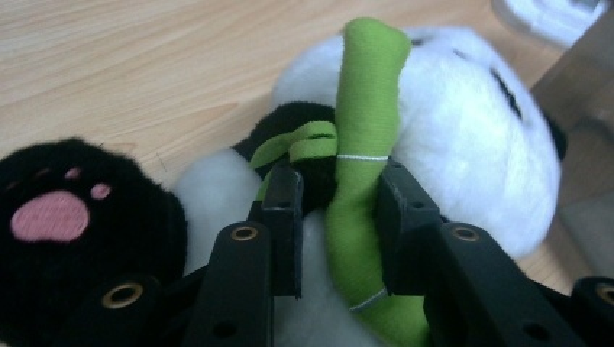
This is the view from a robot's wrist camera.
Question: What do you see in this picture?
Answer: A black and white plush panda with a green bamboo stalk lies on a light wood surface, with your dark gripper fingers around the stalk.

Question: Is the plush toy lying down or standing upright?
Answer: Lying down

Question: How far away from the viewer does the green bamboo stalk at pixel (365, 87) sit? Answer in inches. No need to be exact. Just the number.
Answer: 3

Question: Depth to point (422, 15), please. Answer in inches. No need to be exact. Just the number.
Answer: 11

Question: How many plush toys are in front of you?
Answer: One

